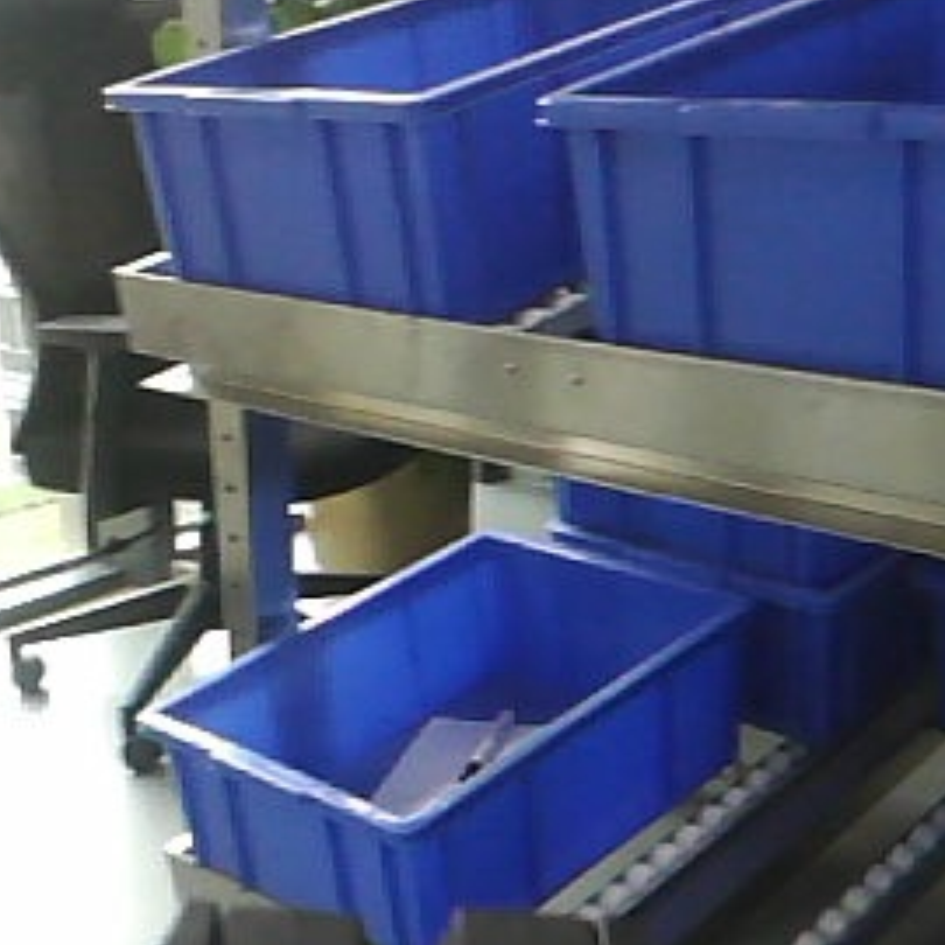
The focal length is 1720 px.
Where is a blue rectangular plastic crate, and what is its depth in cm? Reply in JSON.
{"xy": [638, 673], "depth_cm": 143.4}
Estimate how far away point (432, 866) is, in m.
1.399
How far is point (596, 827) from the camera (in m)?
1.438
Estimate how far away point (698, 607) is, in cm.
159.6
